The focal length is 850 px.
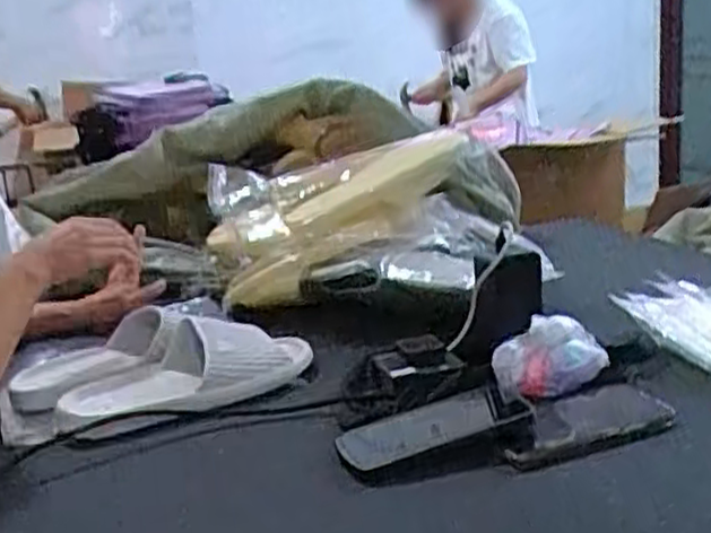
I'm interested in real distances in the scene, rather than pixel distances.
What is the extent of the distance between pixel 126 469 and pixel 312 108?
849mm

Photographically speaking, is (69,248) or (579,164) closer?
(69,248)

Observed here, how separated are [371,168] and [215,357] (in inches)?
15.18

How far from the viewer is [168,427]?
2.671 feet

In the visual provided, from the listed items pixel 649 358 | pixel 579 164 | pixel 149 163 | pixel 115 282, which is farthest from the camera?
pixel 579 164

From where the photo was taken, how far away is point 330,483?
805mm

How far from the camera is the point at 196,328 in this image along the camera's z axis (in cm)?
93.9

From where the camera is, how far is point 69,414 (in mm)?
837

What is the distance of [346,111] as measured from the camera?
1.499m

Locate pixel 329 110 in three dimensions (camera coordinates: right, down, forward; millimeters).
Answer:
(-45, -273, 1490)

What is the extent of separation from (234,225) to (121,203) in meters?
0.448

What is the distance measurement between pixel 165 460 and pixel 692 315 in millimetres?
598

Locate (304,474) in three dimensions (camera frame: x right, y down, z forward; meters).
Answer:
(-0.047, 0.195, 0.797)

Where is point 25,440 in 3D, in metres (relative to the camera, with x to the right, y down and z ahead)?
(-0.312, 0.165, 0.815)

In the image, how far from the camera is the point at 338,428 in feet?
2.625

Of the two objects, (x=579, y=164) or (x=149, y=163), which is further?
(x=579, y=164)

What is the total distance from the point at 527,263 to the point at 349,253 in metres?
0.312

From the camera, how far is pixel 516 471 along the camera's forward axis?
0.690 m

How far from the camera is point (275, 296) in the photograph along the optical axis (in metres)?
1.166

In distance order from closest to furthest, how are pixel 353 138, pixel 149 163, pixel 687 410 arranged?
pixel 687 410 → pixel 149 163 → pixel 353 138

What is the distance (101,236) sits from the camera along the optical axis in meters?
0.974

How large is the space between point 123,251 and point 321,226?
0.244 metres

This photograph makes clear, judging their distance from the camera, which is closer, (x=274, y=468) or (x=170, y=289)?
(x=274, y=468)
